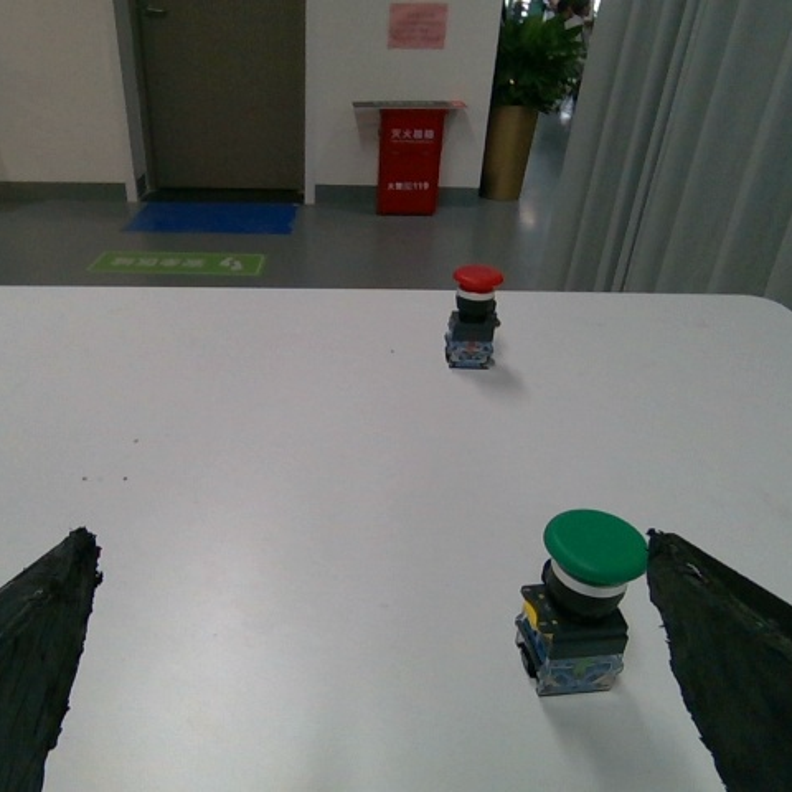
Operator: How far past the fingertips, in the pointing direction, is the green button at 598,548, in centimeters?
Robot: about 10.4cm
Operator: distance left right from fingers to the green button at 598,548, in centimeters?
Robot: 9.7cm right
Operator: right of the claw: the red cap at 477,279? Yes or no?
Robot: yes
Operator: Is the red cap at 477,279 still farther away than 20cm along the line the tool tip is pointing? Yes or no?
Robot: yes
